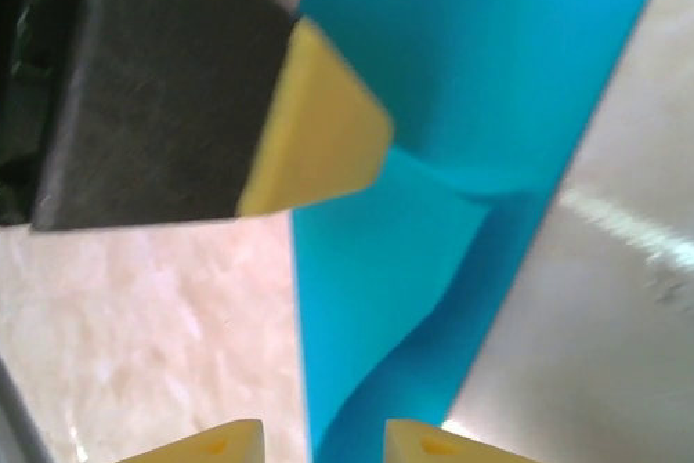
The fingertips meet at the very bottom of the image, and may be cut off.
how far do my fingers have to go to hit the paper @ (434, 317), each way

0.026m right / 0.000m up / 0.039m forward.

